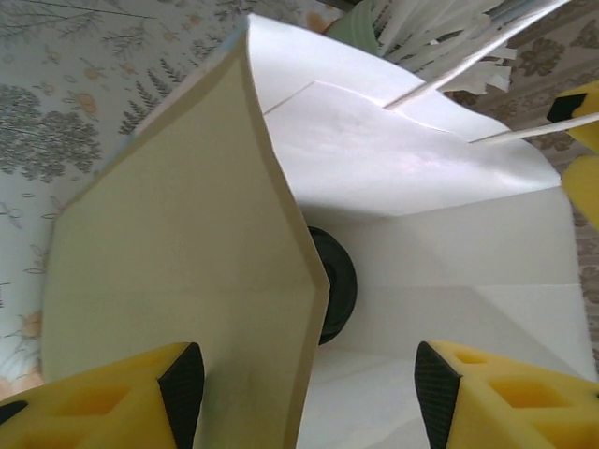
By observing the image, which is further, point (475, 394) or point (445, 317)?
point (445, 317)

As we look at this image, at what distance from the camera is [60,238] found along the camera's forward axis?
235mm

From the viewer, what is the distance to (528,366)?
2.92 inches

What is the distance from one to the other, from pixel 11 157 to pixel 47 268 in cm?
8.4

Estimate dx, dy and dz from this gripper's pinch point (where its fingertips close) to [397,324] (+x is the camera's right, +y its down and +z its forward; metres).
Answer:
(0.076, 0.047, 0.205)

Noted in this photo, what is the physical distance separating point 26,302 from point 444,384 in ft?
0.931

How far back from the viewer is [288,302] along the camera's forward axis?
0.268 ft

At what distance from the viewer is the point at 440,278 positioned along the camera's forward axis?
0.283 metres

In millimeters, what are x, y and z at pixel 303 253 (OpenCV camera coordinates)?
(0, 6, 80)

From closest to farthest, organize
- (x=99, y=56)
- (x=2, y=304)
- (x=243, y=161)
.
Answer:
(x=243, y=161) → (x=2, y=304) → (x=99, y=56)

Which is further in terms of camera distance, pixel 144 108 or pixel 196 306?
pixel 144 108

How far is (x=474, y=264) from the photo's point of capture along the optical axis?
26.9 cm

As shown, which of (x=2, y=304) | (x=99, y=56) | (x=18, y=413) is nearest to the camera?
(x=18, y=413)

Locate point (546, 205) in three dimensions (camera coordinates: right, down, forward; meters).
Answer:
(0.163, -0.013, 0.242)

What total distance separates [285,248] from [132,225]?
87 millimetres

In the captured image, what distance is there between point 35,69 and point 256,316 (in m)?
0.304

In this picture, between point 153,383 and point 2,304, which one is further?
point 2,304

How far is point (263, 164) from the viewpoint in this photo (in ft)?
0.295

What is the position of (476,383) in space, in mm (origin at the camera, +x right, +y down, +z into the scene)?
(33, 30, 68)

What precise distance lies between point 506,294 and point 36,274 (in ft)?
1.094

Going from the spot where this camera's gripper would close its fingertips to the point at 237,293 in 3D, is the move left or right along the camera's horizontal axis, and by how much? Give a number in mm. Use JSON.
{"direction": "left", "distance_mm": 19}

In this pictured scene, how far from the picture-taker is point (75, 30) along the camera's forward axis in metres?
0.299

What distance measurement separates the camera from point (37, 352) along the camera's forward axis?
0.825 feet

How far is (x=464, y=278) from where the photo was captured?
0.892 ft

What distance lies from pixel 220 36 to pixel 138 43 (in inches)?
3.73

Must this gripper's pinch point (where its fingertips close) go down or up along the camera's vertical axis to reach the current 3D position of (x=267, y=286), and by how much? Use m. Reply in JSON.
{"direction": "up", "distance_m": 0.020}

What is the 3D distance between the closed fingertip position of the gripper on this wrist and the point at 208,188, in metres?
0.056
